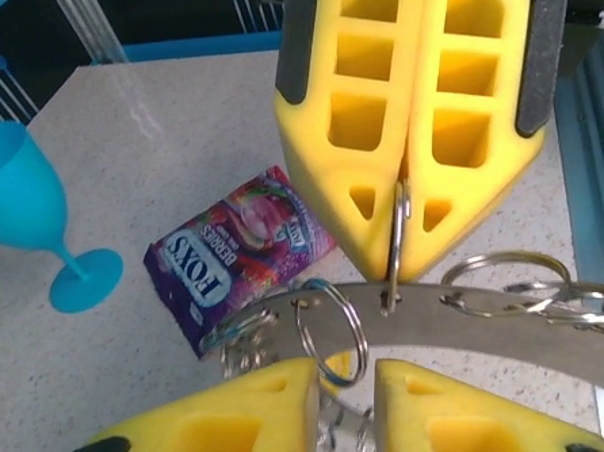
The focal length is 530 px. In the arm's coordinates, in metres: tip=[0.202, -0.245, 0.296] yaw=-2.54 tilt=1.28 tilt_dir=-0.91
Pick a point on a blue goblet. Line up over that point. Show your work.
Blue goblet: at (7, 188)
Going straight down, the gripper lands: below the image
Offset right in the image ≈ -0.281 m
Offset up in the image ≈ 0.233 m
Image right, in the arm's axes = (cos(yaw), sin(yaw)) = (cos(-2.54), sin(-2.54)) = (-0.824, -0.566)
Image up, in the arm's axes = (-sin(yaw), cos(yaw)) = (0.566, -0.824)
Move = offset right × image right + offset up × image up = -0.281 × (-0.824, -0.566) + 0.233 × (0.566, -0.824) = (0.363, -0.033) m
Target = tip + move = (0.202, -0.245) + (0.363, -0.033) = (0.565, -0.278) m
Length of the move = √(0.363² + (-0.033)²) = 0.364 m
Lined up before moving (within 0.02 m)? 0.364 ≥ 0.02, so no
